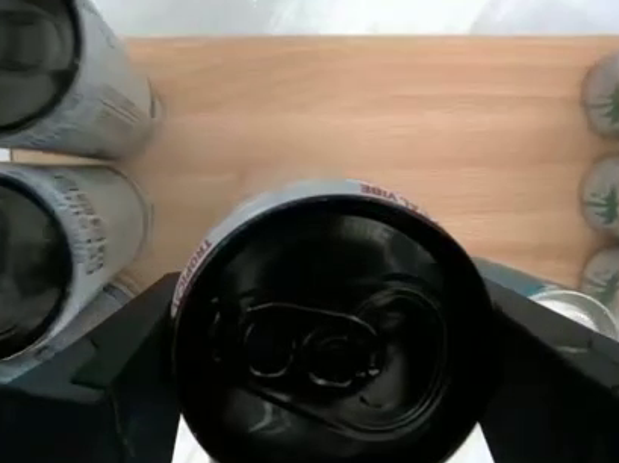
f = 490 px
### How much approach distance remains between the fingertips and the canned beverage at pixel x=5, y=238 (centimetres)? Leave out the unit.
2.5

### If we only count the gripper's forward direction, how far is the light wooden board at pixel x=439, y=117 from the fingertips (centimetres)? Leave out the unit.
20.5

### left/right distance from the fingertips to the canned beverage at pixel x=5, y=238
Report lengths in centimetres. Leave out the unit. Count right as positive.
-8.2

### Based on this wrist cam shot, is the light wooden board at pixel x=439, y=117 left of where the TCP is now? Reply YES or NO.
NO

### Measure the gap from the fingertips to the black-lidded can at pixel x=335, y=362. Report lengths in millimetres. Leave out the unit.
27

